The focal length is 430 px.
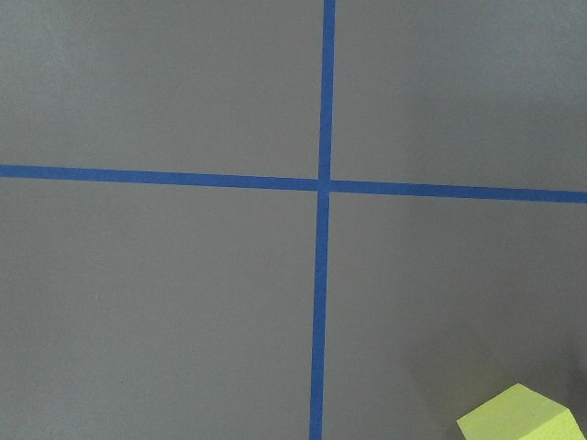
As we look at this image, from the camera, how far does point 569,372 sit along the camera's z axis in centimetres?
35.3

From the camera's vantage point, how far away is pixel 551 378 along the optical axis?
35.2 cm

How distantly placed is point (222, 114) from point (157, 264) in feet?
0.44

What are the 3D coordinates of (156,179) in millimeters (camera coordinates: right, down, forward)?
(-112, -35, 347)

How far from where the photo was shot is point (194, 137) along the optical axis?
351 mm

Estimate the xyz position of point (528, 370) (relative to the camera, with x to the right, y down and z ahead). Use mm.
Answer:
(195, 124, 352)

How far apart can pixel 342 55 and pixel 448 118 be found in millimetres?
104

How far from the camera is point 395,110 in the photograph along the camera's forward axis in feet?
1.18

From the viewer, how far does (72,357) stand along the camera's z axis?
13.24 inches

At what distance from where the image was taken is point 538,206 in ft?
1.18

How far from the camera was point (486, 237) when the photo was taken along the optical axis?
1.170 feet

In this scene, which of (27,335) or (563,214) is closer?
(27,335)

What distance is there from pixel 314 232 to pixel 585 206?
23.4cm

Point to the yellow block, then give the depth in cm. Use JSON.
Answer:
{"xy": [517, 418], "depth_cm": 30.6}

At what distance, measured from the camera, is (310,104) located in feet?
1.17

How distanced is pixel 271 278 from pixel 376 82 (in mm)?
187
